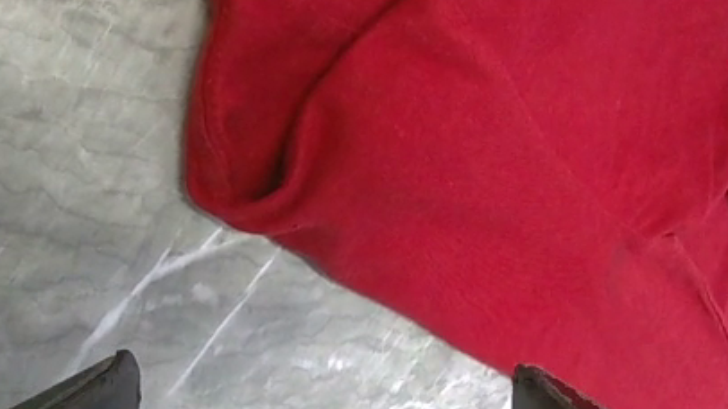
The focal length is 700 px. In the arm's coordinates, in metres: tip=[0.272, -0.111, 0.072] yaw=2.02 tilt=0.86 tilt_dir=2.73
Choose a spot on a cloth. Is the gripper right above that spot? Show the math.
Cloth: at (494, 87)
Going straight down, the gripper lands at: (181, 294)
Gap right in the image ~ 0.097 m
Gap up in the image ~ 0.052 m
Image right, in the arm's axes = (cos(yaw), sin(yaw)) = (cos(2.02), sin(2.02)) = (-0.434, 0.901)
Image up, in the arm's axes = (-sin(yaw), cos(yaw)) = (-0.901, -0.434)
Move = gap right * image right + gap up * image up = 0.097 * (-0.434, 0.901) + 0.052 * (-0.901, -0.434) = (-0.089, 0.065) m
Target = tip + move = (0.272, -0.111) + (-0.089, 0.065) = (0.183, -0.046) m
Length of the move = sqrt((-0.089)**2 + 0.065**2) = 0.110 m
Lined up (within 0.02 m)? 0.110 >= 0.02, so no
